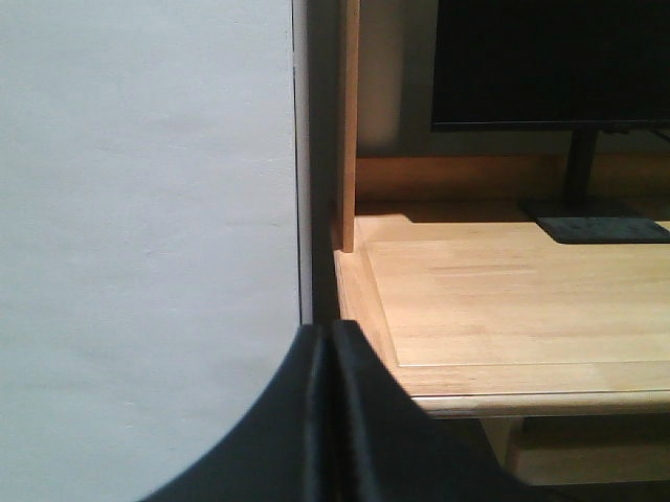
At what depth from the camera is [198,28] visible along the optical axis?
605mm

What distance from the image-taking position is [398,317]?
1.868ft

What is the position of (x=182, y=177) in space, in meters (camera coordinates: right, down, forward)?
(-0.183, -0.067, 0.674)

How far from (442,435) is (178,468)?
2.945ft

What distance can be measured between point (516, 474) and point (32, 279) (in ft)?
2.115

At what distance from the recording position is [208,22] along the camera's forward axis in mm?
603

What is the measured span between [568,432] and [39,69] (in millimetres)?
689

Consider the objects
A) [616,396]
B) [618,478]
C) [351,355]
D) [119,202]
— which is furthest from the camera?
[119,202]

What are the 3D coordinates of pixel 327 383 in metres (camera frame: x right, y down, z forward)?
(0.001, 0.031, 0.104)

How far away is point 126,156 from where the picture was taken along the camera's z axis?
0.661 metres

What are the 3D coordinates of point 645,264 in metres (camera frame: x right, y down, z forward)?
(0.420, 0.046, 0.684)

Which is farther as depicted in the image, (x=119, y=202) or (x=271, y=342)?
(x=271, y=342)

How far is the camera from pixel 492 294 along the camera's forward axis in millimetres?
612

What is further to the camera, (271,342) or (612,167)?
(612,167)

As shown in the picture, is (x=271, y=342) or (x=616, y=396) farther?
(x=271, y=342)

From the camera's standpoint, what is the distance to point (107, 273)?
722mm

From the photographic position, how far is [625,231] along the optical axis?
2.529 ft

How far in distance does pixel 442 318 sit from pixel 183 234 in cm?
35.9

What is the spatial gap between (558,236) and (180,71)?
0.565 metres

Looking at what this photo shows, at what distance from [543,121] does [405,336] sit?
1.310 feet

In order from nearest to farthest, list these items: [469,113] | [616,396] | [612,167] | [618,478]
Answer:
1. [616,396]
2. [618,478]
3. [469,113]
4. [612,167]

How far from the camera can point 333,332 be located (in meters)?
0.114

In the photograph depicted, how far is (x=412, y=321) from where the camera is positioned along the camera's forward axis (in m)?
0.560
